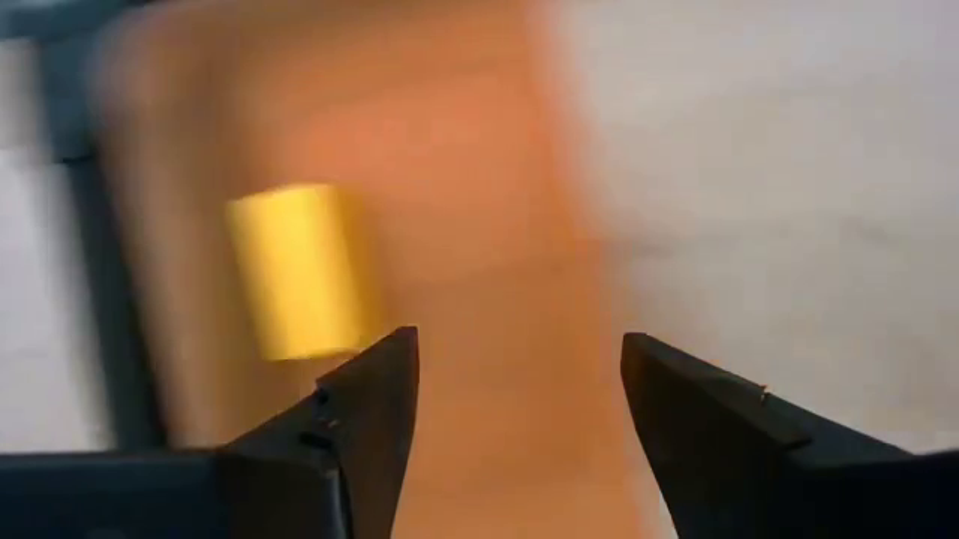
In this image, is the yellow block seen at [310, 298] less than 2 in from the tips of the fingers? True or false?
False.

